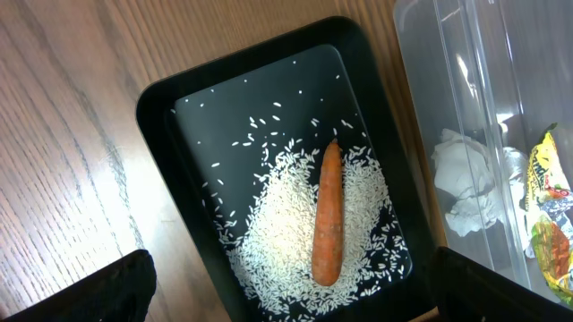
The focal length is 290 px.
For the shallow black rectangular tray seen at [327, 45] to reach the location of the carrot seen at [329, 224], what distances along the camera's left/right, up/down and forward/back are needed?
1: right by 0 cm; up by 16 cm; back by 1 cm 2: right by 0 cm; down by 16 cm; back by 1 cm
2

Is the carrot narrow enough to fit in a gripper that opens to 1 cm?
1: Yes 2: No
2

